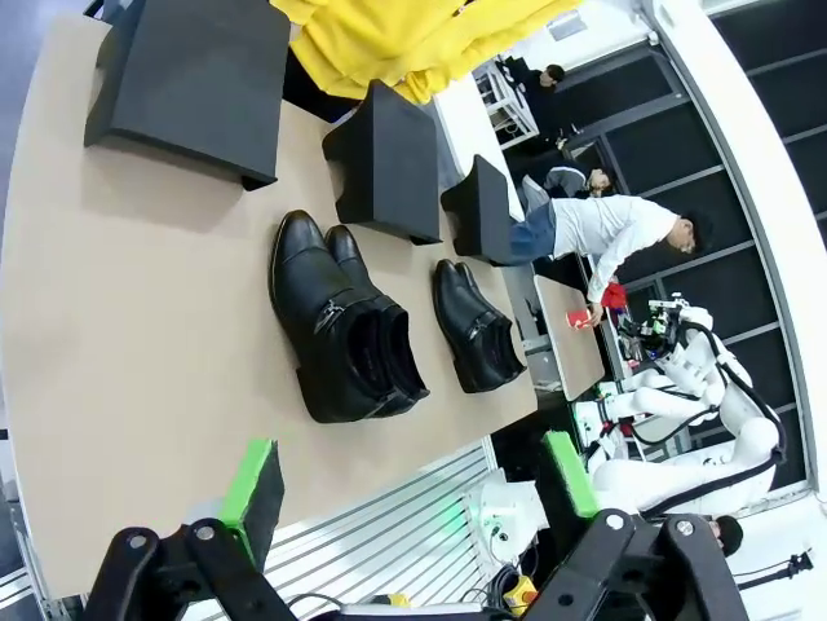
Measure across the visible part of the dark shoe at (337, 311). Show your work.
True size ~ 10.8 cm
Edges: (284, 329), (371, 300)
Size in the image = sqrt((371 - 284)**2 + (329 - 300)**2) = 92 px
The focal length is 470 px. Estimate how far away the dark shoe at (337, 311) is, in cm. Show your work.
Distance from the camera = focal length * true size / size in the image = 470 * 10.8 / 92 = 55.2 cm
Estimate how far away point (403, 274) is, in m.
0.826
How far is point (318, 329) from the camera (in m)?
0.506
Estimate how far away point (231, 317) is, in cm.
48.3
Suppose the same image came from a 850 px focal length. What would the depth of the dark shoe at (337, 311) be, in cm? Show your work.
Distance from the camera = focal length * true size / size in the image = 850 * 10.8 / 92 = 99.8 cm
